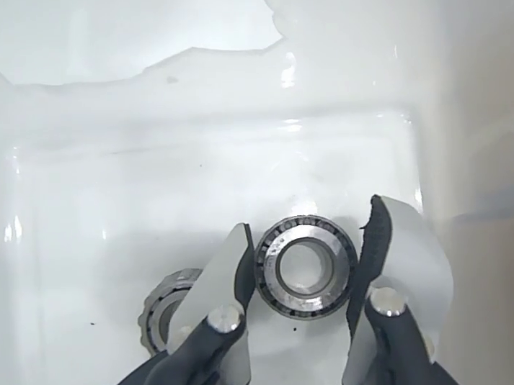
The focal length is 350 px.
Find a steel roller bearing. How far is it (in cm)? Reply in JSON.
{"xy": [304, 258], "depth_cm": 12.5}
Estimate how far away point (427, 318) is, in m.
0.090
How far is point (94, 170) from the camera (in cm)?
13.7
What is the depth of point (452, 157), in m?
0.130
